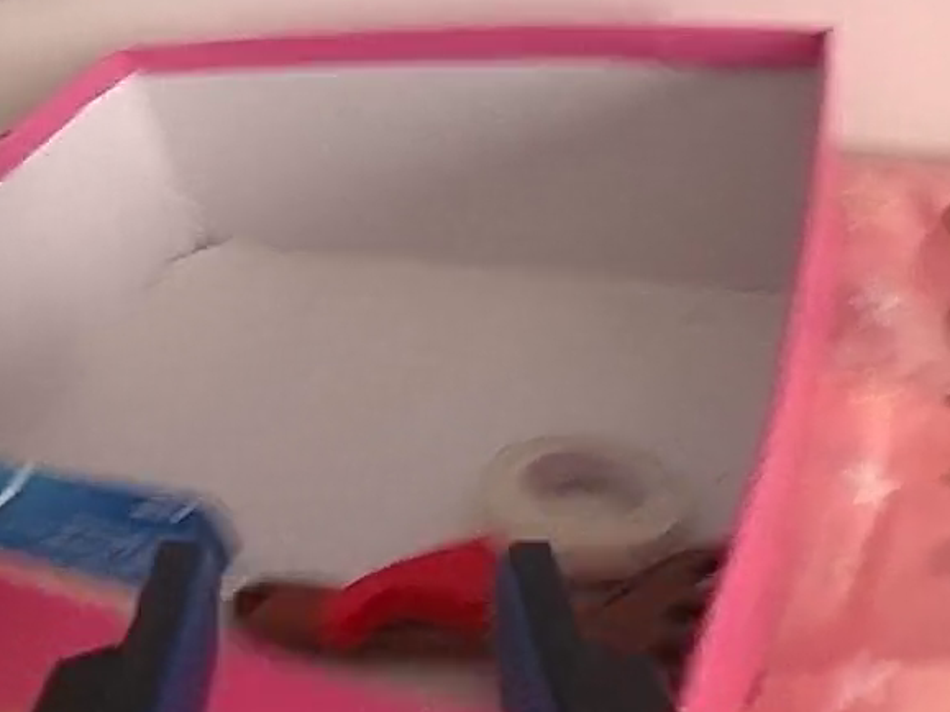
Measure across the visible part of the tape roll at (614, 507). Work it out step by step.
Physical size ≈ 6.0 cm
Edge pixels: (481, 495), (688, 521)
Size in the image = √((688 - 481)² + (521 - 495)²) = 209 px
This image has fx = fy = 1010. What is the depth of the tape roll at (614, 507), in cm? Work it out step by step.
Depth = focal length × physical size / size in the image = 1010 × 6.0 / 209 = 29.0 cm
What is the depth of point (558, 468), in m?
0.30
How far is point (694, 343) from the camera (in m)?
0.34
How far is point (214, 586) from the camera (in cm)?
11.3
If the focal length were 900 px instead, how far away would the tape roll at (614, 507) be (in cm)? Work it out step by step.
Depth = focal length × physical size / size in the image = 900 × 6.0 / 209 = 25.8 cm
